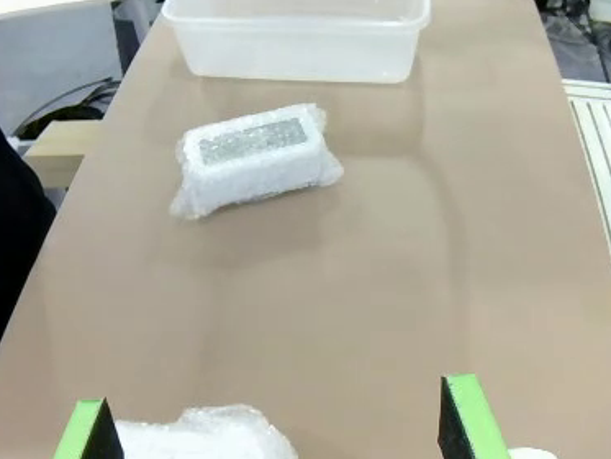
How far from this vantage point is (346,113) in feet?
2.321

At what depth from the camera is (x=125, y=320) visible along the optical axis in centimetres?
53.6

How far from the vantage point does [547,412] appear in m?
0.463

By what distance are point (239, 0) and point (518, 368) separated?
2.147 feet

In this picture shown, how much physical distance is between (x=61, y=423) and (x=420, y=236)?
382 millimetres

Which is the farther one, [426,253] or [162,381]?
[426,253]

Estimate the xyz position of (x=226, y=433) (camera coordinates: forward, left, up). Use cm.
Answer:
(38.7, 5.3, -13.9)

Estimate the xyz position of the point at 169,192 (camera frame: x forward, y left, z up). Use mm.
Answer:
(638, 148, 41)

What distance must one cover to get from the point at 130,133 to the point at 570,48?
213.5cm

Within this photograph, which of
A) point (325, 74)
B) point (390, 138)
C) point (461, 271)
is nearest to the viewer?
point (461, 271)

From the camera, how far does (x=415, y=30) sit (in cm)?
65.0

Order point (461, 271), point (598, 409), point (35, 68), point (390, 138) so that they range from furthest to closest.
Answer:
point (35, 68) → point (390, 138) → point (461, 271) → point (598, 409)

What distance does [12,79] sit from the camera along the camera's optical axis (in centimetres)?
237.2

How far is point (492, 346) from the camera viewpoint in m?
0.506

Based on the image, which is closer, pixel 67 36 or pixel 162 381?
pixel 162 381

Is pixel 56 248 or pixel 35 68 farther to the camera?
pixel 35 68

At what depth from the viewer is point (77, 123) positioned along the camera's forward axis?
1.784 meters

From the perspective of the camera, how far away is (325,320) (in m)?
0.531

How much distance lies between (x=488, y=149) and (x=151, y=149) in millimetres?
393

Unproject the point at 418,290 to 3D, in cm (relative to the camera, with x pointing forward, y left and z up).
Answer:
(54.6, -10.5, -5.7)

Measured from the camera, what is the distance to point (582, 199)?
1.996 feet

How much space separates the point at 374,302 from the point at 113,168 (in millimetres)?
342

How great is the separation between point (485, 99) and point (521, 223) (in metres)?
0.200
